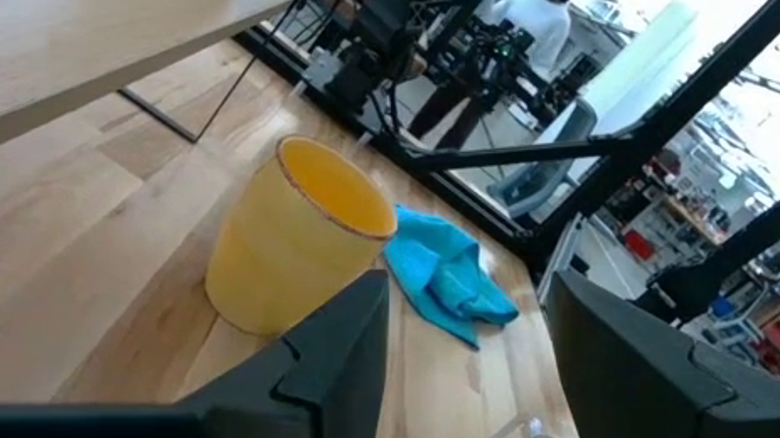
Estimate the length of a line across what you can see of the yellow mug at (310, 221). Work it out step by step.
Actual size ≈ 12.2 cm
Edge pixels: (234, 323), (352, 166)
Apparent size = √((352 - 234)² + (323 - 166)²) = 196 px
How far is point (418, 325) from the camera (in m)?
0.481
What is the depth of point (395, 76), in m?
0.744
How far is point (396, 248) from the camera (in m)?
0.539
